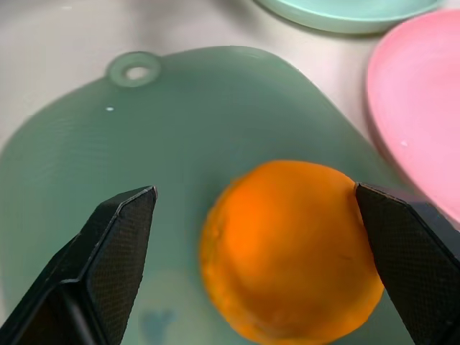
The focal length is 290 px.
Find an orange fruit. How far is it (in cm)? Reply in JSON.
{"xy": [291, 278], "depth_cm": 8.6}
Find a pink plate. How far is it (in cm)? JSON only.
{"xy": [414, 66], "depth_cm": 21.2}
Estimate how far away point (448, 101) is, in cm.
20.0
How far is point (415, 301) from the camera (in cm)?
6.8
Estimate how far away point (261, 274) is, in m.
0.087
